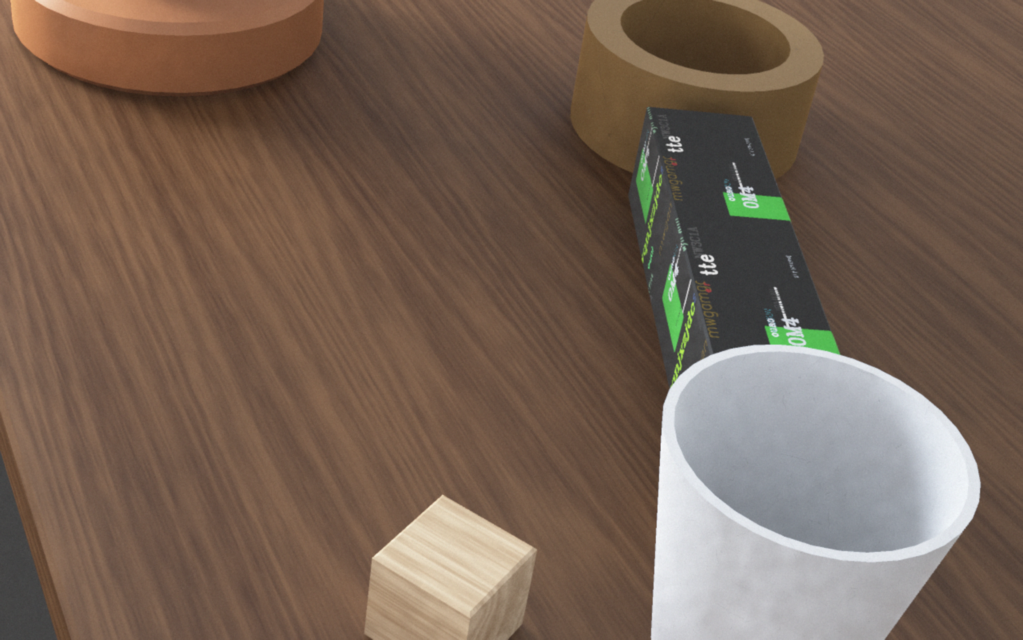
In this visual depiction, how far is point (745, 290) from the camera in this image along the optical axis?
1.596 feet

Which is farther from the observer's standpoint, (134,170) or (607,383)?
(134,170)

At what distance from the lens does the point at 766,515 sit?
425 millimetres

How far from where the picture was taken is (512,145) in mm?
633

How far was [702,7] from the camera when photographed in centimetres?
67.0

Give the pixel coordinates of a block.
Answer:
(449, 579)

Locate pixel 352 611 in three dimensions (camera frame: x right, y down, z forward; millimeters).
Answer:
(-45, 82, 409)

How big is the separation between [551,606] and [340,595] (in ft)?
0.20

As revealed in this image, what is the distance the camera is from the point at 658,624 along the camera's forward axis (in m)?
0.40

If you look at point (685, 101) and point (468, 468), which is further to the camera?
point (685, 101)

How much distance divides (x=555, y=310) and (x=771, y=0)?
13.30 inches

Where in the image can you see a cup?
[805, 483]

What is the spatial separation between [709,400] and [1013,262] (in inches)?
10.54

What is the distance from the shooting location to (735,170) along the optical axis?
21.70 inches

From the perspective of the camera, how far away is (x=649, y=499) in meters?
0.46

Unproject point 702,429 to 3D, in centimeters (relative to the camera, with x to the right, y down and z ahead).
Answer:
(5.3, 3.0, 40.1)

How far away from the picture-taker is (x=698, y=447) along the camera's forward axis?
0.40 m

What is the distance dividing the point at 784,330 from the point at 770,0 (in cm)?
37.7

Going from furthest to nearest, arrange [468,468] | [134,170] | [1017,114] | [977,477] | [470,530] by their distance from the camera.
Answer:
[1017,114] > [134,170] > [468,468] > [470,530] > [977,477]
